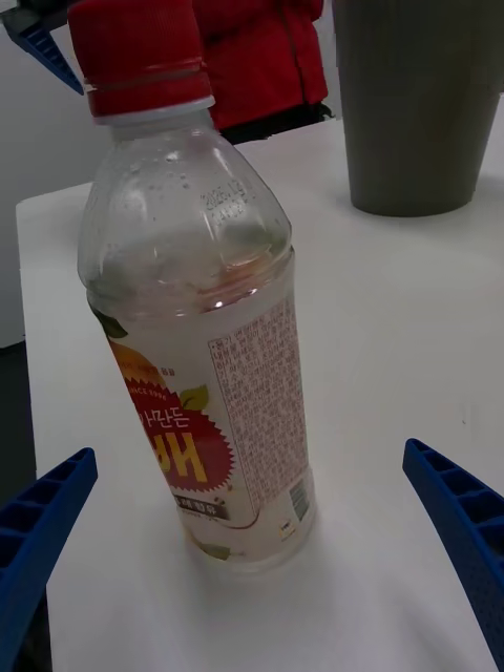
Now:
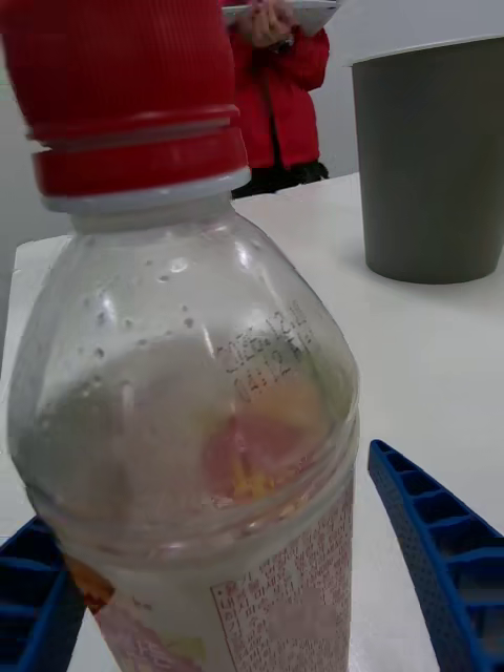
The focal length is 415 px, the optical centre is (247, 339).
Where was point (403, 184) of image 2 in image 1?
[380, 121]
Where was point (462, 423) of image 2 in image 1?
[421, 327]
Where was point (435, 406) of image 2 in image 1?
[400, 316]
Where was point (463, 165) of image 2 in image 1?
[434, 100]
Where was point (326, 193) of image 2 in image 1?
[315, 136]
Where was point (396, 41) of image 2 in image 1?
out of view
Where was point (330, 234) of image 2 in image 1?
[318, 176]
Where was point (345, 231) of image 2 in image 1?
[333, 172]
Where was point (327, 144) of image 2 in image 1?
hidden
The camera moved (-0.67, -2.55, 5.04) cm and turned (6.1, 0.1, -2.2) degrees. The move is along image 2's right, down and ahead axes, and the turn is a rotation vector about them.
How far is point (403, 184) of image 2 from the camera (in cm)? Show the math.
Same point in image 1: (380, 121)
Lens distortion: small
With the camera's turn undone = (380, 121) rotated by (-6.1, -0.1, 2.2) degrees = (380, 180)
Shift in x = 380 - 403 = -23 px
Pixels from centre = 380 - 247 = 133 px
Depth = (focal length * move right - pixels from centre * move ahead) / shift = (415 * (-0.67) - 133 * 5.04) / (-23) = (-278.05 - 670.32) / (-23) = -948.37 / (-23) = 41.2 cm
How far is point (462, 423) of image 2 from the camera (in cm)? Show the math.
Same point in image 1: (421, 327)
Lens distortion: small
With the camera's turn undone = (421, 327) rotated by (-6.1, -0.1, 2.2) degrees = (420, 378)
Shift in y = 378 - 423 = -45 px
Pixels from centre = 378 - 339 = 39 px
Depth = (focal length * move down - pixels from centre * move ahead) / shift = (415 * (-2.55) - 39 * 5.04) / (-45) = (-1058.25 - 196.56) / (-45) = -1254.81 / (-45) = 27.9 cm
